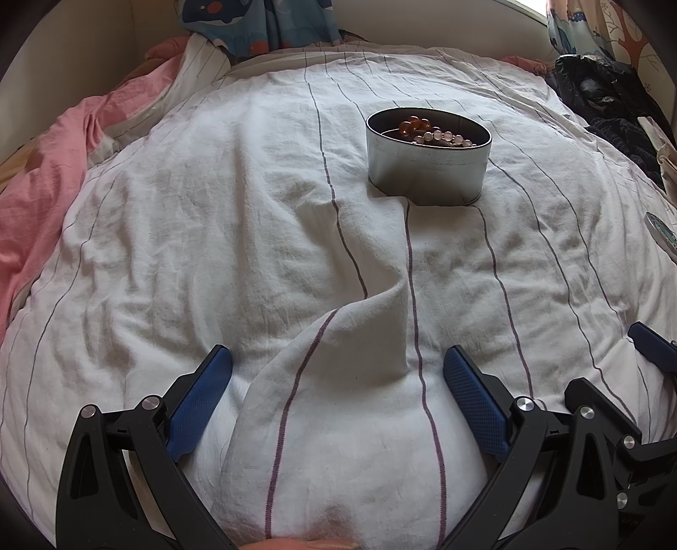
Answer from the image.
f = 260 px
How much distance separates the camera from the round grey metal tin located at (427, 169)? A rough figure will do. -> Estimated at 0.15 meters.
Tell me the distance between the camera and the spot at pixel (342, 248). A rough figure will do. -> Roughly 0.13 meters.
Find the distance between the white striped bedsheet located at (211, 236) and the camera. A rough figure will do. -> That's 0.14 meters.
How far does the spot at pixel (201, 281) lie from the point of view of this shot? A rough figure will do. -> I'd estimate 0.12 meters.
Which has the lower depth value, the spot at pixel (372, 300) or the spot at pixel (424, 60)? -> The spot at pixel (372, 300) is in front.
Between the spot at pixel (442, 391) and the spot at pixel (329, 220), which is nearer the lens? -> the spot at pixel (442, 391)
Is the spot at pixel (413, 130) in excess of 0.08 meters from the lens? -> yes
